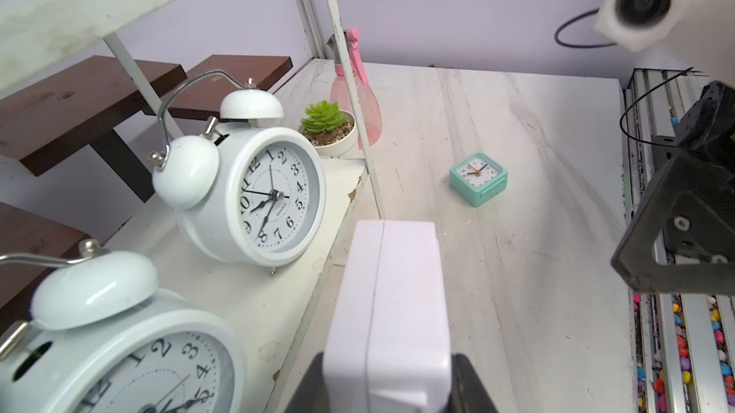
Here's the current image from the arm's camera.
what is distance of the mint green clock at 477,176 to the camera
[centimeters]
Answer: approx. 46.0 cm
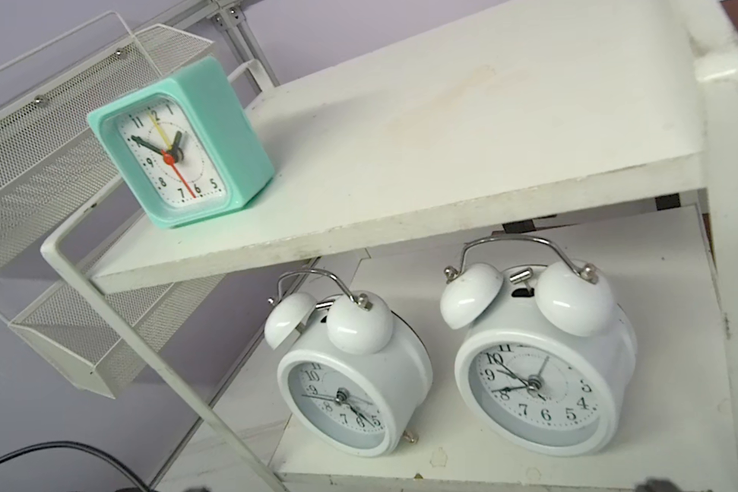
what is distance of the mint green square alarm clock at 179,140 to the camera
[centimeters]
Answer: approx. 22.9 cm
